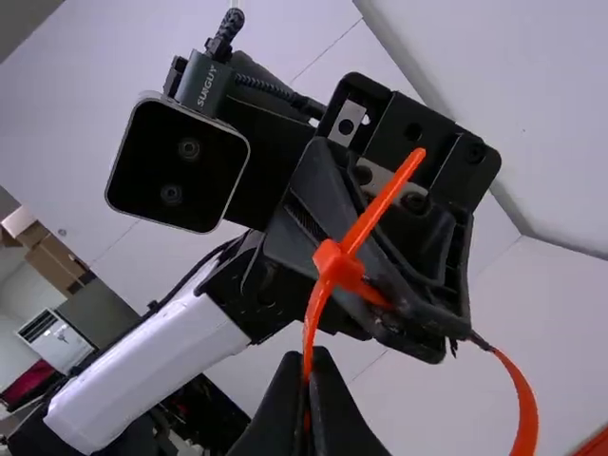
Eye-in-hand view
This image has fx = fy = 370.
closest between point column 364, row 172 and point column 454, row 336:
point column 454, row 336
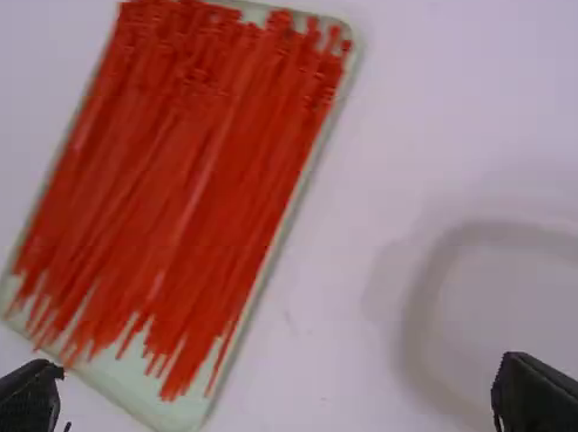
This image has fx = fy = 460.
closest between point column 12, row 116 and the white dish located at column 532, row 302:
the white dish located at column 532, row 302
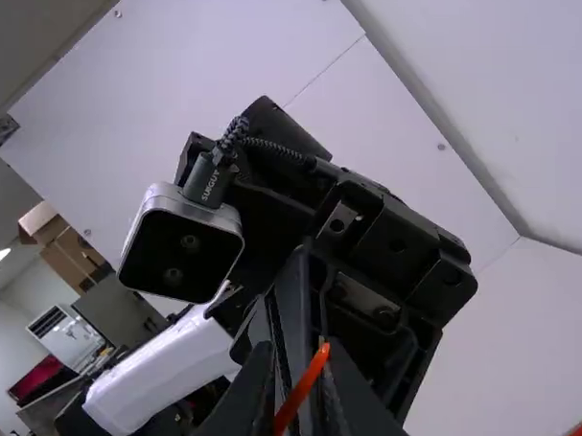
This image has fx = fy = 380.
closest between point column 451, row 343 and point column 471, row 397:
point column 471, row 397
